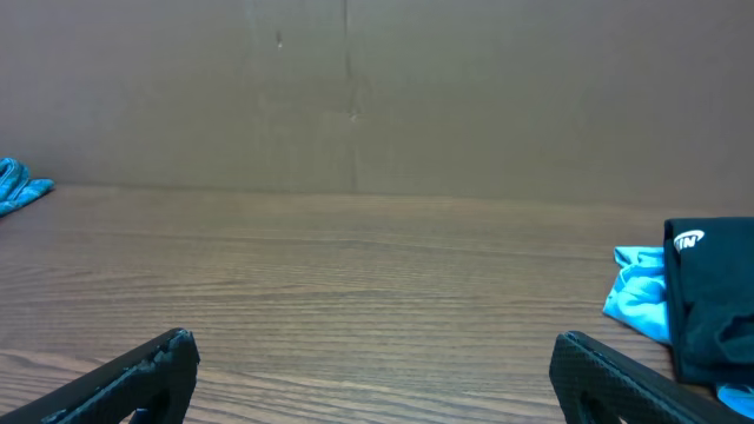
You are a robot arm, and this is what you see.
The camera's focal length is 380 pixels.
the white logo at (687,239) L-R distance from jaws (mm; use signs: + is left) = -290
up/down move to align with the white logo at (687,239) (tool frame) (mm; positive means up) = -99
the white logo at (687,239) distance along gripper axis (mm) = 239
